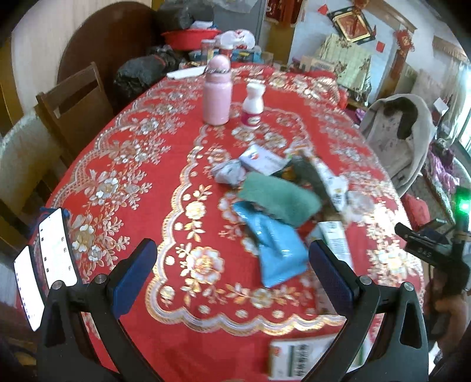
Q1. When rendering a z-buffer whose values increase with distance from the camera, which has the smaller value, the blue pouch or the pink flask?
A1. the blue pouch

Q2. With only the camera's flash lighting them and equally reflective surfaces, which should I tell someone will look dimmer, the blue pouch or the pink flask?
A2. the pink flask

